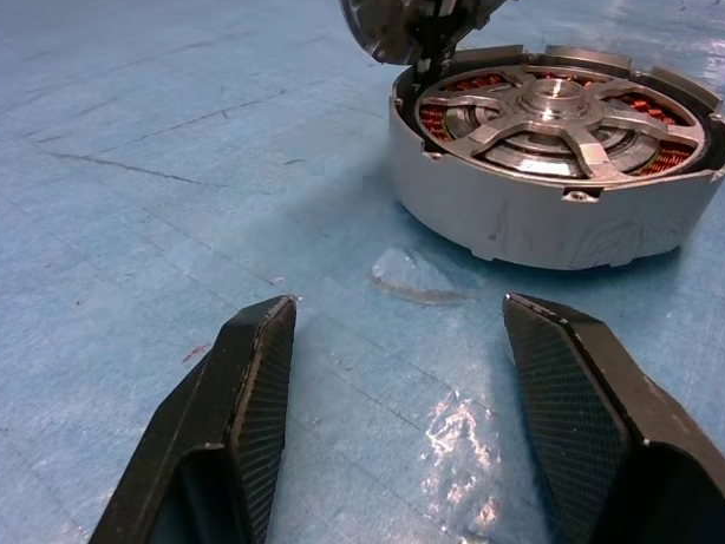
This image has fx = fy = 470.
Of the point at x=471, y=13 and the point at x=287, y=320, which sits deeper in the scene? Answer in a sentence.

Between the point at x=471, y=13 and the point at x=287, y=320, the greater distance from the camera belongs to the point at x=471, y=13.

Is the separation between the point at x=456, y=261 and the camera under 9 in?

yes

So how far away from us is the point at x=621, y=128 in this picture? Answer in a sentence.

The point at x=621, y=128 lies at roughly 5.3 in from the camera.

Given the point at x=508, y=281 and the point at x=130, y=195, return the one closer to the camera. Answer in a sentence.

Comparing the point at x=508, y=281 with the point at x=130, y=195, the nearer to the camera is the point at x=508, y=281.

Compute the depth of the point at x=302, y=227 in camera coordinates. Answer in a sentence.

Along the camera's viewing axis, the point at x=302, y=227 is 5.7 in out.

